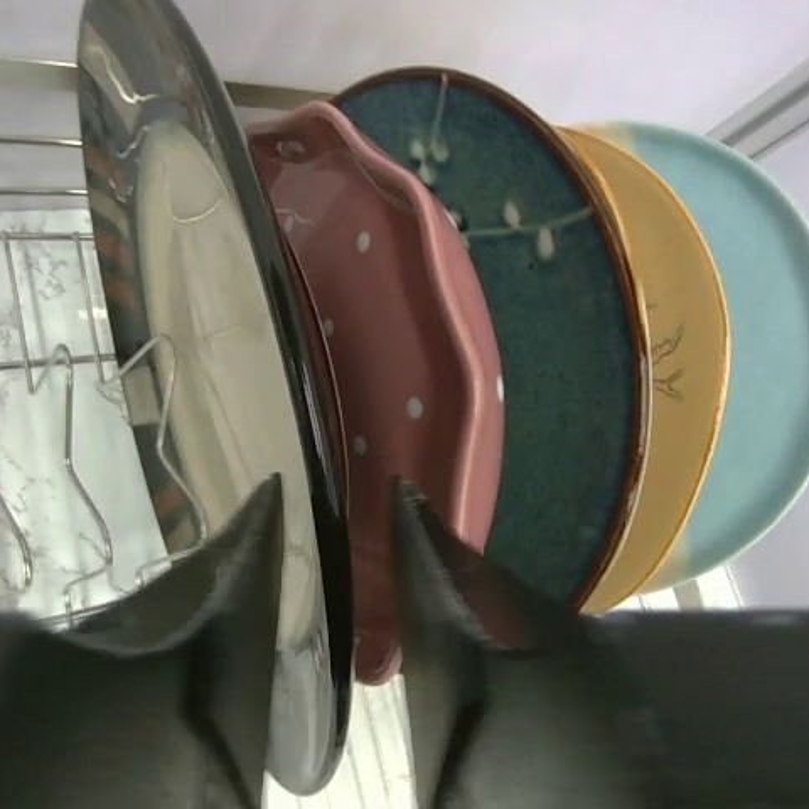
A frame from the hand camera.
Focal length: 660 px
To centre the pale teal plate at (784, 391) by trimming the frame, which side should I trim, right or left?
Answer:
left
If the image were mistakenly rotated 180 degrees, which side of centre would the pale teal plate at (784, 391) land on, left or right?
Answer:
left
